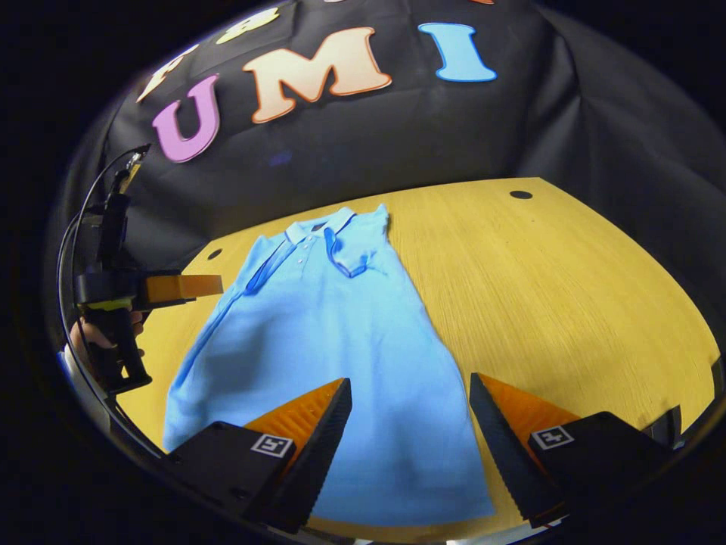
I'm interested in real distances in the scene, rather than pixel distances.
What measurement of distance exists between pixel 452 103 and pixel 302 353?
69.7 centimetres

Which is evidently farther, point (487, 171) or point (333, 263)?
point (487, 171)

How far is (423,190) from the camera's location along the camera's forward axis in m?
0.590

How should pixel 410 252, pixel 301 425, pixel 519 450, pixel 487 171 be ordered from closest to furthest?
pixel 519 450 < pixel 301 425 < pixel 410 252 < pixel 487 171

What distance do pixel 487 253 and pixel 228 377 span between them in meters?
0.418

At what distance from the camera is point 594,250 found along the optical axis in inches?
10.01

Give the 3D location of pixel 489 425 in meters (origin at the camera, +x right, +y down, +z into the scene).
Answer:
(0.059, 0.088, 0.086)

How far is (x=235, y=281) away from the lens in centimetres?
41.3

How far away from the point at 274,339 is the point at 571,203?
65.6cm

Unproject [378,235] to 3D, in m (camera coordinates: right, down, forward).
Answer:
(0.026, -0.074, 0.417)

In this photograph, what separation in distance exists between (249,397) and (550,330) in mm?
353

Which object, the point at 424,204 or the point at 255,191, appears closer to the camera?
the point at 424,204

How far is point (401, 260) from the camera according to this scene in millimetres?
362

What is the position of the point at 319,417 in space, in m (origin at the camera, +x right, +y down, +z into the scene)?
(-0.025, 0.077, 0.096)

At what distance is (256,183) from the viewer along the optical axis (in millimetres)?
606

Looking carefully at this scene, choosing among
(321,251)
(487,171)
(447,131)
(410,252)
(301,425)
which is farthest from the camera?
(487,171)

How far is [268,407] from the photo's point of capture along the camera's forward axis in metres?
0.214

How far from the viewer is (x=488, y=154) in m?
0.539

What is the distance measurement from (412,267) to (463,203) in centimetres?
25.5

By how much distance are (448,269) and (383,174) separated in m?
0.408

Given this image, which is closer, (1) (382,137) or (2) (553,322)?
(2) (553,322)

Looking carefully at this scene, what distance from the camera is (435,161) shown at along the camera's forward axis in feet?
1.856

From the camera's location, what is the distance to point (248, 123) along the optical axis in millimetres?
481
